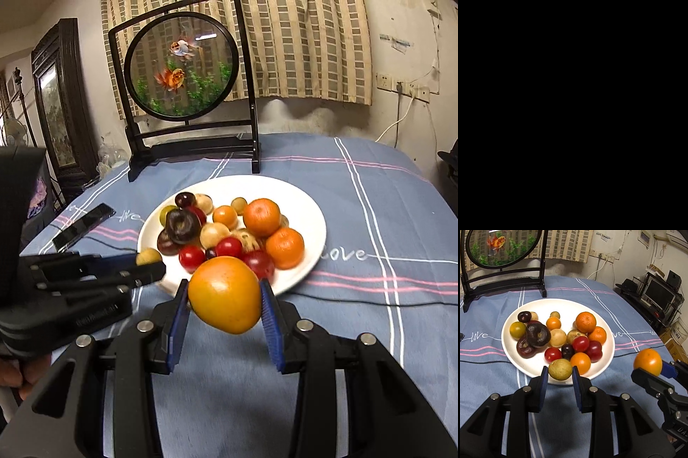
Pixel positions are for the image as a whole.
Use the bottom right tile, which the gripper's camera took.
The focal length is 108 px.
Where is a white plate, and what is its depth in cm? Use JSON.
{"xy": [609, 350], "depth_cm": 21.3}
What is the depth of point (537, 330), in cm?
18.6
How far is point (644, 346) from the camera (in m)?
0.263
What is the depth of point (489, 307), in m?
0.304
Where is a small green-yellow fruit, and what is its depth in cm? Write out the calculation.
Location: (560, 369)
Edges: (557, 359), (562, 380)
Apparent size = sqrt((562 - 557)^2 + (380 - 359)^2) = 22 px
True size: about 2.4 cm
Depth = focal length * true size / apparent size = 108 * 2.4 / 22 = 11.8 cm
